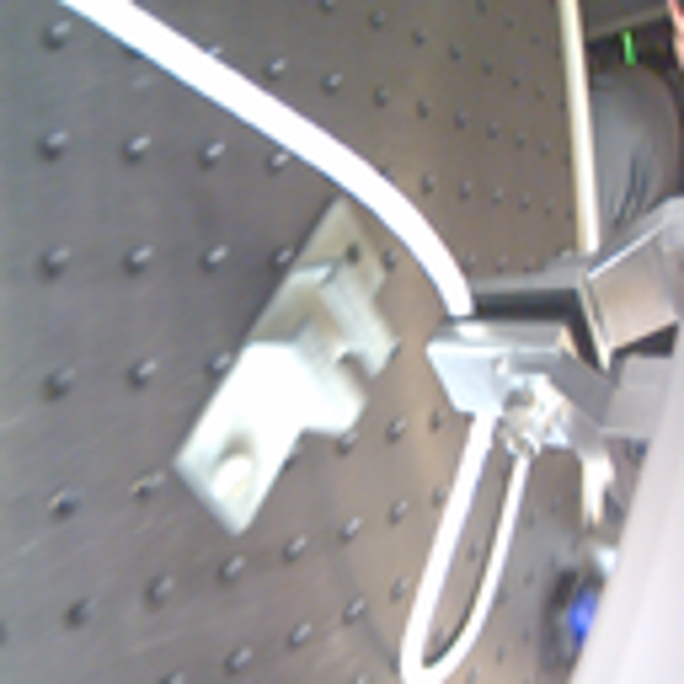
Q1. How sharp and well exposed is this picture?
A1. The picture is blurry and low in detail, with the white and shiny parts overexposed.

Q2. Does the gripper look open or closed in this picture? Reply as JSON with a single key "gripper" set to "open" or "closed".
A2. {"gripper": "closed"}

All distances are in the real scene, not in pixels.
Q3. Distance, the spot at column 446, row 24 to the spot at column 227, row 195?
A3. 0.139 m

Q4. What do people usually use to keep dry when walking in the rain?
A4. An umbrella or raincoat

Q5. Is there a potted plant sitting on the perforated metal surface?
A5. No, there isn't.

